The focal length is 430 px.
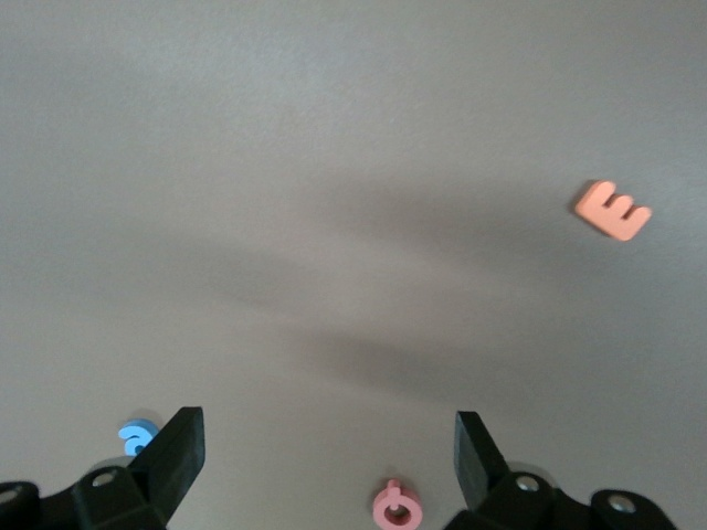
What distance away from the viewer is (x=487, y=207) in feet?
0.768

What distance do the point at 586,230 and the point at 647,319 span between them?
0.066m

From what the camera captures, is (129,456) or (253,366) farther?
(129,456)

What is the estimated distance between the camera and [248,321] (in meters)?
0.265

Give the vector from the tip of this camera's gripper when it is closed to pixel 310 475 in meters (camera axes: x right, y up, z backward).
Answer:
(-0.021, -0.079, -0.129)

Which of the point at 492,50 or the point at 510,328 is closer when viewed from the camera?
the point at 492,50

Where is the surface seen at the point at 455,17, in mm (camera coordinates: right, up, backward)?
(49, 125, -211)

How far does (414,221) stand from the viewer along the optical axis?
0.239m

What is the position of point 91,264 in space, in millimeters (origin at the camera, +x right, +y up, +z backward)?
(-165, 3, -264)

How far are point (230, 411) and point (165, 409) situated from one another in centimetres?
4.6

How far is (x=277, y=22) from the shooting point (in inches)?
8.58

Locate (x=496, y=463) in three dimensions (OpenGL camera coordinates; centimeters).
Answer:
(3.8, -5.3, -11.6)

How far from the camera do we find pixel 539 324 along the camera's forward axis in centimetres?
24.9

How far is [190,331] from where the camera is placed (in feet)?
0.887

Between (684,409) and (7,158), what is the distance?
43.0 cm

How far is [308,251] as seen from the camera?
24.9cm

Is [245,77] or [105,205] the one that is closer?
[245,77]

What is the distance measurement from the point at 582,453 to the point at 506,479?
0.204 m

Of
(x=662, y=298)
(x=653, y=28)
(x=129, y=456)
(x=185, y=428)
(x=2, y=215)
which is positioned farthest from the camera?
(x=129, y=456)

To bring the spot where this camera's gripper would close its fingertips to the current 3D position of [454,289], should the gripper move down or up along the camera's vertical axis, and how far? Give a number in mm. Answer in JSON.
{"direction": "up", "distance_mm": 51}

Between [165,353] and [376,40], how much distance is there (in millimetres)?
226

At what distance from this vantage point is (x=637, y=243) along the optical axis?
0.762 ft

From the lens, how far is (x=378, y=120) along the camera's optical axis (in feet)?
0.744

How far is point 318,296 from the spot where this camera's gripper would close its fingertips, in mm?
104

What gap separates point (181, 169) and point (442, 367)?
0.193 meters

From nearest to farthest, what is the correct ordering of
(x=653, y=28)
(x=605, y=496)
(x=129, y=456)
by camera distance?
1. (x=605, y=496)
2. (x=653, y=28)
3. (x=129, y=456)

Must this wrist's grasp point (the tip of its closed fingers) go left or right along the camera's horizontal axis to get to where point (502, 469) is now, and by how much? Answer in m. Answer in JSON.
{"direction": "right", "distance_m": 0.050}
